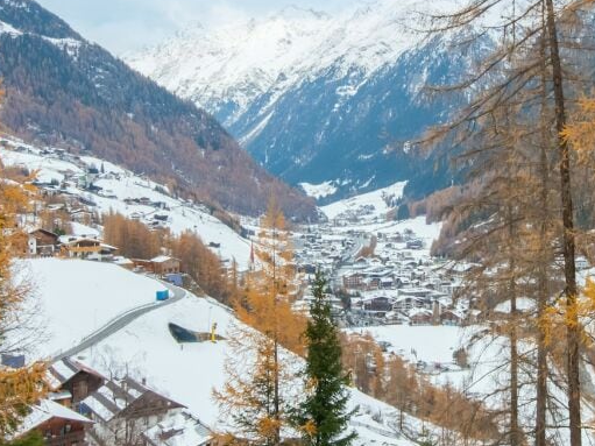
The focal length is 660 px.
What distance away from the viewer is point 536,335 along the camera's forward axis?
8738 millimetres

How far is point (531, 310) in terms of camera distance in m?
9.84

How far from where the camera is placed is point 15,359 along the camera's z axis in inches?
1367

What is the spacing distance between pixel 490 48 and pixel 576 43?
54.3 inches

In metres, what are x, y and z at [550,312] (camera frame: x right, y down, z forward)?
(3.03, 1.06, 7.56)

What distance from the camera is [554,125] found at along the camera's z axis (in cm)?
895

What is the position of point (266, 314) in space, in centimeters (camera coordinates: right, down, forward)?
(-55, 198, 1497)

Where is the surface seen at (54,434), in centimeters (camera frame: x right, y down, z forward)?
(-1212, 1088, 3767)

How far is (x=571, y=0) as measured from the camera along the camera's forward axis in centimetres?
837

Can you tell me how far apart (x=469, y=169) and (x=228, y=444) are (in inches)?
342

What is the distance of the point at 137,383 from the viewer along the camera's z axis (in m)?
47.1

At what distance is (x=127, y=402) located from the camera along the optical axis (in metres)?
40.7

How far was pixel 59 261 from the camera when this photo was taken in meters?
75.0

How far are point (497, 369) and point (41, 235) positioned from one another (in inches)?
2737

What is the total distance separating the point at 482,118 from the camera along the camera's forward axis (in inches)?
369

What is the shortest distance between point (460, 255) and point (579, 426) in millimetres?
3312

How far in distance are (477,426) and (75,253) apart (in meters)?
77.2

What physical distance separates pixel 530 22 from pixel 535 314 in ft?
13.5
